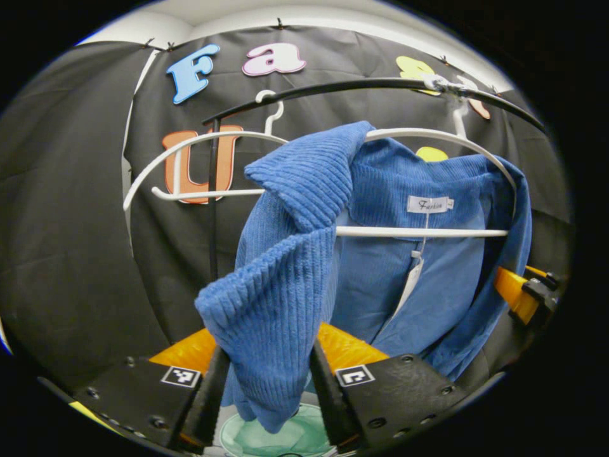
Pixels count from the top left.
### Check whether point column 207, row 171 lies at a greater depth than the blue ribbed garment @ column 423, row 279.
Yes.

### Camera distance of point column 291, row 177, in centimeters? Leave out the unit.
7.7

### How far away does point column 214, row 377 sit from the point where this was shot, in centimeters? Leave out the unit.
5.6

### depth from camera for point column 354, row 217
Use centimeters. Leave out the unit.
15.0

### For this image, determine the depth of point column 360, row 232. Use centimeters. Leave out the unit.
13.5

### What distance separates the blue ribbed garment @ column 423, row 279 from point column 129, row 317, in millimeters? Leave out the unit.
942

